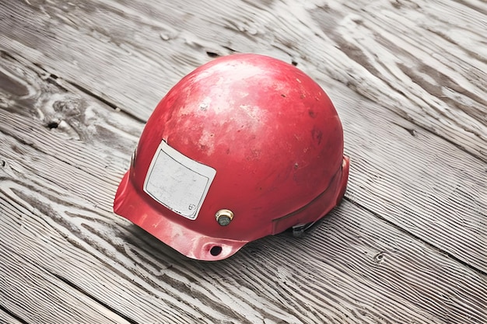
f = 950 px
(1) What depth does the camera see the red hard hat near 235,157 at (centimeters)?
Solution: Roughly 98.5 centimeters
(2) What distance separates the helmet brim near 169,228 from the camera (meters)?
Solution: Roughly 1.035 meters
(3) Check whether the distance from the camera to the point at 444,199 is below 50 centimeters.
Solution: No
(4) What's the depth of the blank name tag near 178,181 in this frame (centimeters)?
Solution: Roughly 99.8 centimeters
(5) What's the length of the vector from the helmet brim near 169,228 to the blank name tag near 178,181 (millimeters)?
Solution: Roughly 64 millimeters
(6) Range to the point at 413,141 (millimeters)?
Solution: Roughly 1204 millimeters
